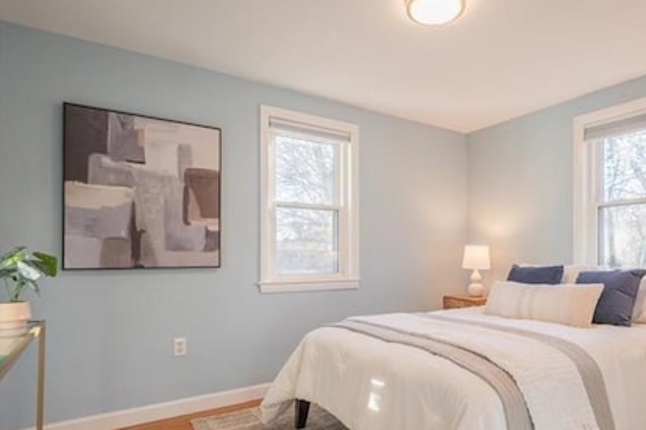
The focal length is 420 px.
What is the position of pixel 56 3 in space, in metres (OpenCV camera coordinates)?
(-1.36, -1.09, 2.55)

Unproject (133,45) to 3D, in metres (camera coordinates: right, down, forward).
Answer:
(-1.16, -1.05, 2.97)

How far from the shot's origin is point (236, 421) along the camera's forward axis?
273 cm

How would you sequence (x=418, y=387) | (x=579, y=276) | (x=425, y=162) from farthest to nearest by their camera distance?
(x=425, y=162), (x=579, y=276), (x=418, y=387)

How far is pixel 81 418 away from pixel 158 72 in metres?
2.25

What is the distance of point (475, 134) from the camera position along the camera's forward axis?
4330mm

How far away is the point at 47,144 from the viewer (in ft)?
9.11

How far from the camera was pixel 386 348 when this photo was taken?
1.93 meters

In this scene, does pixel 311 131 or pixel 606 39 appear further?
pixel 311 131

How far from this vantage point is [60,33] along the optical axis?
286 centimetres

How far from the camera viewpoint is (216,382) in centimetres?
306

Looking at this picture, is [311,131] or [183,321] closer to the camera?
[183,321]

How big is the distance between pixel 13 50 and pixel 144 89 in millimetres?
652

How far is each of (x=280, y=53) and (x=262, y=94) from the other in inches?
21.4

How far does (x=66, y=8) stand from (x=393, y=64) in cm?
189

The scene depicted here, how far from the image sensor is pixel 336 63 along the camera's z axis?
3.00 meters

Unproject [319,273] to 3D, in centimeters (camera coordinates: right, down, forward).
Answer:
(-1, 51, 359)

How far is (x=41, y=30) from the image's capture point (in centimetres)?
283

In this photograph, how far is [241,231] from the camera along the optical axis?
3.25 m

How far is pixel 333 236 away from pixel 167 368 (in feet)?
5.34

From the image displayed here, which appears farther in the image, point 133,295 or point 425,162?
point 425,162

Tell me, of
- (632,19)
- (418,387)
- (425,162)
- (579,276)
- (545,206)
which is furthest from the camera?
(425,162)

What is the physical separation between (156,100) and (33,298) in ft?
4.69
